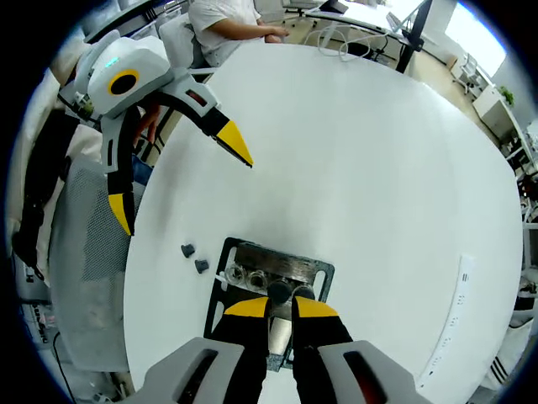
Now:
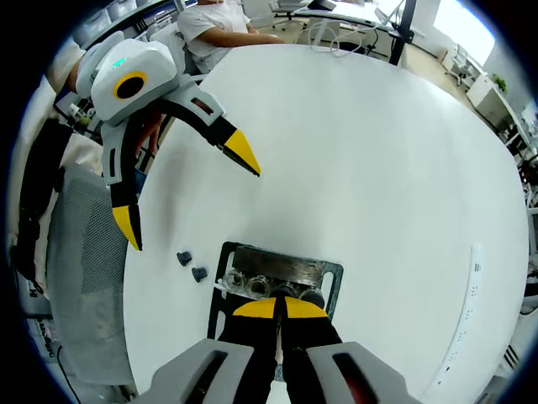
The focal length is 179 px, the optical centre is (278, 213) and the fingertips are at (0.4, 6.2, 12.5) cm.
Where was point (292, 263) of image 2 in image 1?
[288, 261]
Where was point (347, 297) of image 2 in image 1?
[338, 295]
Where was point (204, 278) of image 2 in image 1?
[206, 270]
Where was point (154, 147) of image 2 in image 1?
[152, 137]
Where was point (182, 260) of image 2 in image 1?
[186, 252]
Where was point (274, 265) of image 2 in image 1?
[271, 261]
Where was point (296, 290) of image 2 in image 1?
[290, 285]
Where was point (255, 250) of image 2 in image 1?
[255, 247]
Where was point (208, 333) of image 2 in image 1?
[205, 324]
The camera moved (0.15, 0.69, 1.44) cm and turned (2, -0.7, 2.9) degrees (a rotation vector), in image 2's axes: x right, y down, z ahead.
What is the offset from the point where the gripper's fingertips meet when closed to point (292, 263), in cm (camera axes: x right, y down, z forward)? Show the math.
In image 1: (288, 261)
Lens distortion: small
Without the rotation = (288, 261) rotated by (-2, 0.7, -2.9) degrees = (293, 267)
Disparity in y = 267 − 263 = 4 px, too small to triangulate
Estimated depth ≈ 15.2 cm
Right of the camera ≈ 1.3 cm
Down from the camera ≈ 4.4 cm
From the fingertips = (right, down, depth) − fingertips = (1.3, 4.4, 15.2) − (0.4, 6.2, 12.5) = (0.9, -1.8, 2.7) cm
If I closed now, would that point be between the fingertips? no
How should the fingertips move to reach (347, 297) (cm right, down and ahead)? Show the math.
In image 1: (338, 295)
Lens distortion: too large to triangulate
Estimated depth ≈ 17.8 cm
Right of the camera ≈ 8.0 cm
Down from the camera ≈ 9.6 cm
From the fingertips = (right, down, depth) − fingertips = (8.0, 9.6, 17.8) − (0.4, 6.2, 12.5) = (7.6, 3.4, 5.3) cm
If I closed now, would that point be between the fingertips? no
